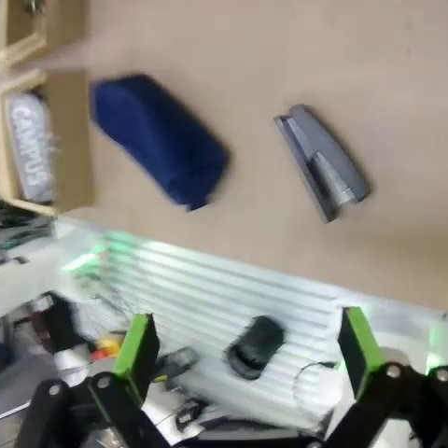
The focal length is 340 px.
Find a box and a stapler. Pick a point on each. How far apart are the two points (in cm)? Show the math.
Box: at (64, 89), depth: about 45.6 cm
Stapler: at (334, 179), depth: about 31.9 cm
Difference in the image plane: about 40.5 cm
Depth difference = 45.6 - 31.9 = 13.7 cm
Total distance = sqrt(difference in the image plane^2 + depth difference^2) = sqrt(40.5^2 + 13.7^2) = 42.8 cm
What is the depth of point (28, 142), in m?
0.52
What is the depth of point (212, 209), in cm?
43.5
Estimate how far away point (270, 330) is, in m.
0.59
